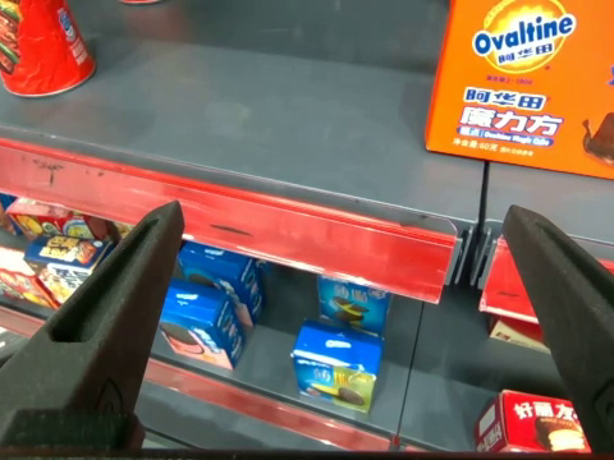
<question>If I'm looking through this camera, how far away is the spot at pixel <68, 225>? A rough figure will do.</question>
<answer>~69 cm.</answer>
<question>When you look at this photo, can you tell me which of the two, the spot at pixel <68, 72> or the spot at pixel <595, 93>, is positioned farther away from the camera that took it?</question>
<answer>The spot at pixel <68, 72>.</answer>
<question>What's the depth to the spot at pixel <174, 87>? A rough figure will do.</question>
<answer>~32 cm.</answer>
